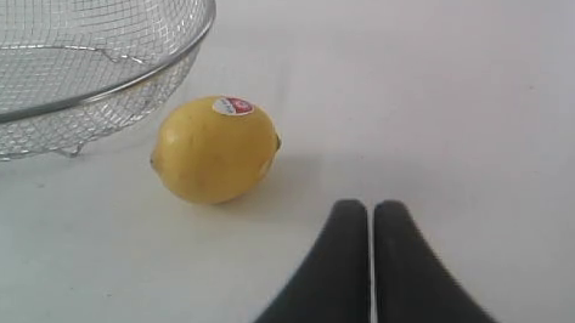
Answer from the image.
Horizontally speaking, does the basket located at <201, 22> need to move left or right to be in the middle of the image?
right
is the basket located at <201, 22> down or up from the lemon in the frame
up
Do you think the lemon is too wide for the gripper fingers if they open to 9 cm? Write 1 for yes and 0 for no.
0
